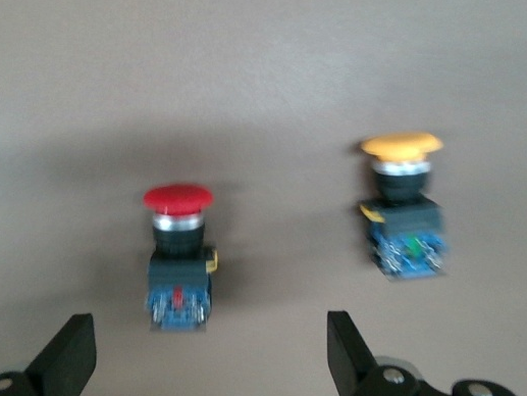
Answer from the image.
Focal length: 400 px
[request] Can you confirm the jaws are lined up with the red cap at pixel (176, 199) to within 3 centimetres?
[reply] nope
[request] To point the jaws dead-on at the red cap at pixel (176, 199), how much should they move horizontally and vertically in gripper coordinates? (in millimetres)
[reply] left: 21, up: 40
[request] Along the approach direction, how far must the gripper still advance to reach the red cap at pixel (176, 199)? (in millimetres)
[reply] 56
